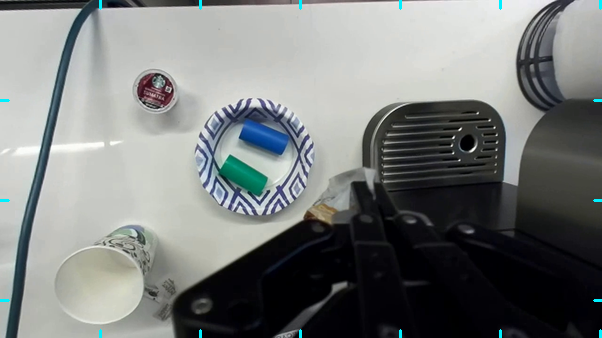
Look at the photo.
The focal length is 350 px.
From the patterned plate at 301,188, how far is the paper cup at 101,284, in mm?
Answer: 268 mm
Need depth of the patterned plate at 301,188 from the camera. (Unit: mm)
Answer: 456 mm
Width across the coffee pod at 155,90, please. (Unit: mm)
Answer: 48 mm
